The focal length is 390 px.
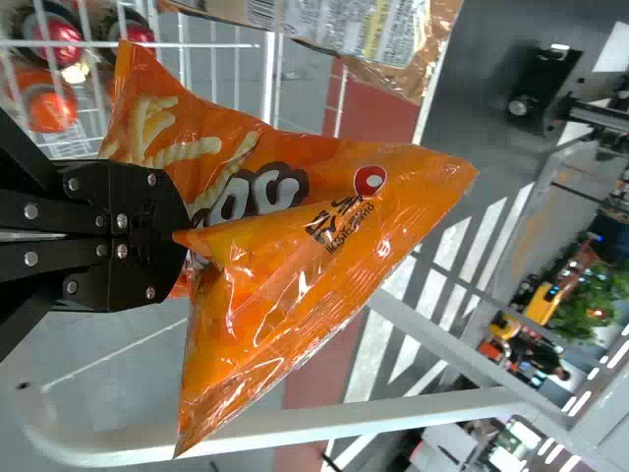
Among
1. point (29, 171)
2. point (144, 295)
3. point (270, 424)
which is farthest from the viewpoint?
point (270, 424)

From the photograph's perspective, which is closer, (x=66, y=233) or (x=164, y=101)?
(x=66, y=233)

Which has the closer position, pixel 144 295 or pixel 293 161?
pixel 144 295

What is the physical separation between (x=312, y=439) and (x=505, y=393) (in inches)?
5.85

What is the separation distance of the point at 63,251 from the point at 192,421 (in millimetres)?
73

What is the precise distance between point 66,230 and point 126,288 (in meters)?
0.028

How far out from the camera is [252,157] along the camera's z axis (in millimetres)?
190

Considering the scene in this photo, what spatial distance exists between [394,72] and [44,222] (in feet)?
0.712

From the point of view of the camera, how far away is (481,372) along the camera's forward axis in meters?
0.301

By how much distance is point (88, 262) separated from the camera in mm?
112

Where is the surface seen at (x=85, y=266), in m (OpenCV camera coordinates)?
(-0.068, 0.010, 0.112)

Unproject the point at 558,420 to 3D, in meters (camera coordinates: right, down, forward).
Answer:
(0.168, 0.131, 0.269)

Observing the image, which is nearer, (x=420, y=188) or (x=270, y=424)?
(x=420, y=188)

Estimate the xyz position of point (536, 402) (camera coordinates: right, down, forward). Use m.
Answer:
(0.158, 0.123, 0.279)

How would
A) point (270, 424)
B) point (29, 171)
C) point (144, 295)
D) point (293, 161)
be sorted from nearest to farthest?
point (29, 171) → point (144, 295) → point (293, 161) → point (270, 424)

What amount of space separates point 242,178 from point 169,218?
4.4cm

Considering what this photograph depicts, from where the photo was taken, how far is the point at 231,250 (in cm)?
13.9

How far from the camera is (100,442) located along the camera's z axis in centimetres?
21.0

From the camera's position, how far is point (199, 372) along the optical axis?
136mm

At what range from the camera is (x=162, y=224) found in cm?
14.8

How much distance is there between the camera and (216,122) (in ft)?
0.684

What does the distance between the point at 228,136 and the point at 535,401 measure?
279mm

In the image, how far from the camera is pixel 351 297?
0.154 m
